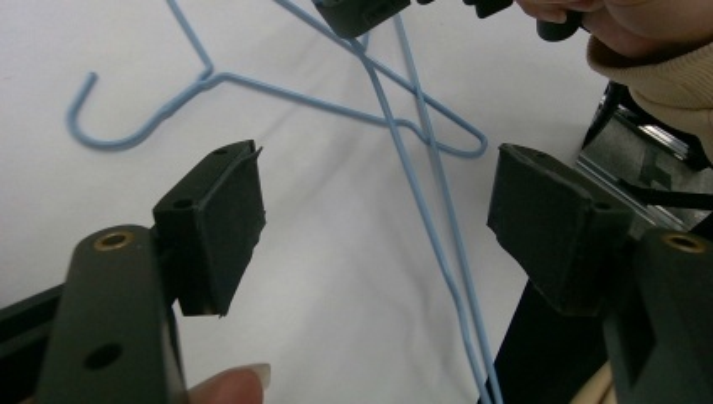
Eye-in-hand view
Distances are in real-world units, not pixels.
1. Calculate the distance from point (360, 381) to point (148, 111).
8.6 inches
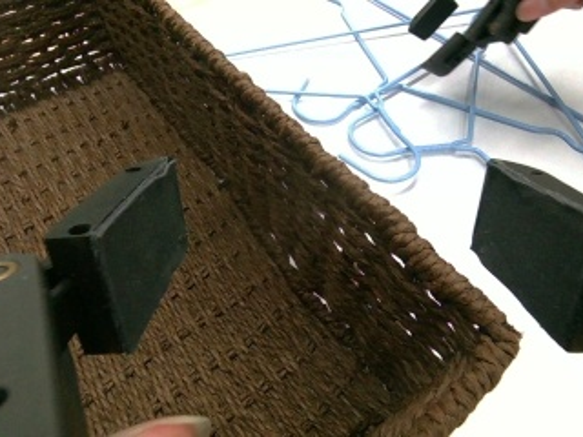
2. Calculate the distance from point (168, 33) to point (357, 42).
9.7 inches
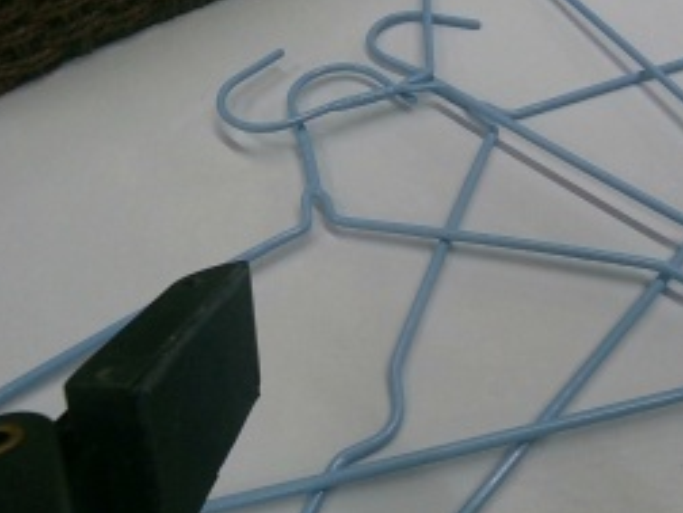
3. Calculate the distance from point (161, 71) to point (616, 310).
9.8 inches
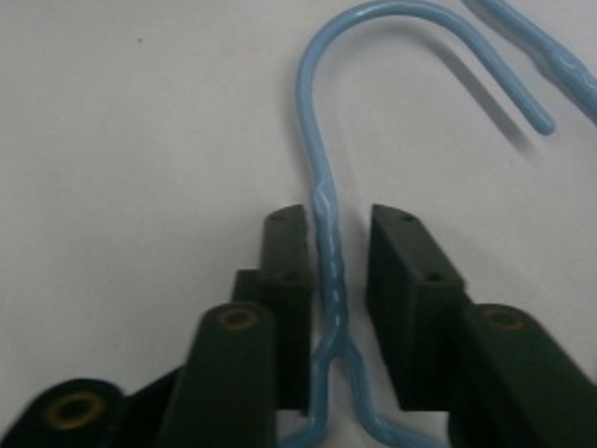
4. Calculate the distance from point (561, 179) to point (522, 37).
1.5 inches
